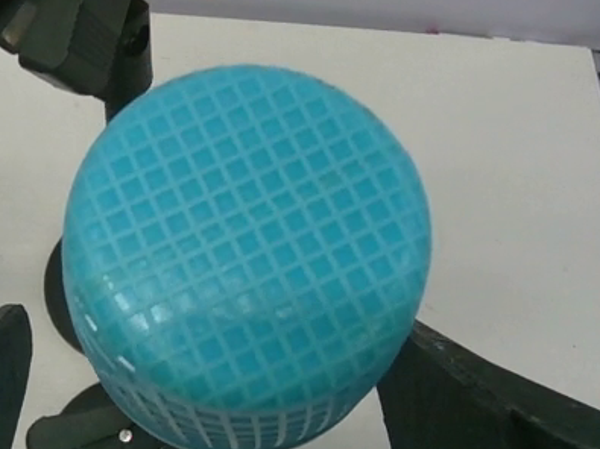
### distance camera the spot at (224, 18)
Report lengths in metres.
0.545 metres

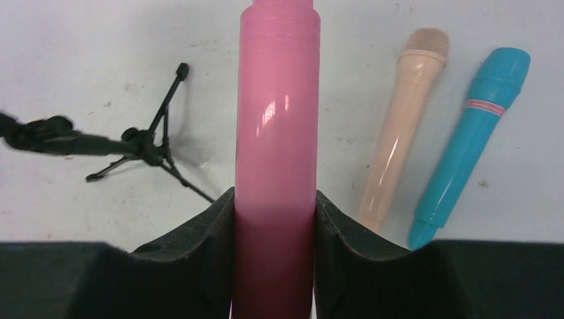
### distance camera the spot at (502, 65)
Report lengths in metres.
0.293 metres

